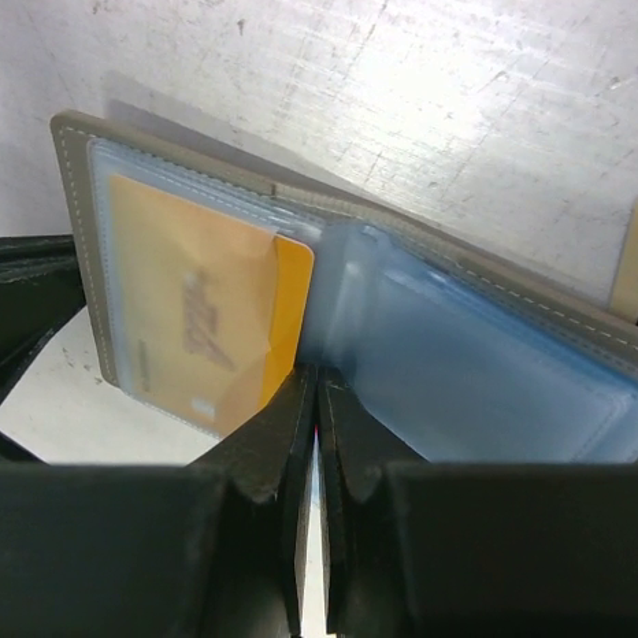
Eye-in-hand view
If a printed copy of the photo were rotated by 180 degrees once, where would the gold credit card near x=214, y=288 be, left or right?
right
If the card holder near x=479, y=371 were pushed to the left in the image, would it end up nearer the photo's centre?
yes
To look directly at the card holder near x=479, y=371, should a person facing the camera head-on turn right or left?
left
